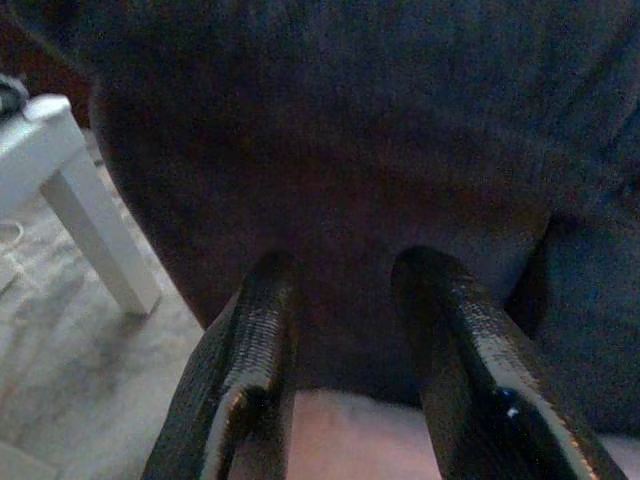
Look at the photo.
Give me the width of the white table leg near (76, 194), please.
About 67 mm

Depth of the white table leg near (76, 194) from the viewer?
About 483 mm

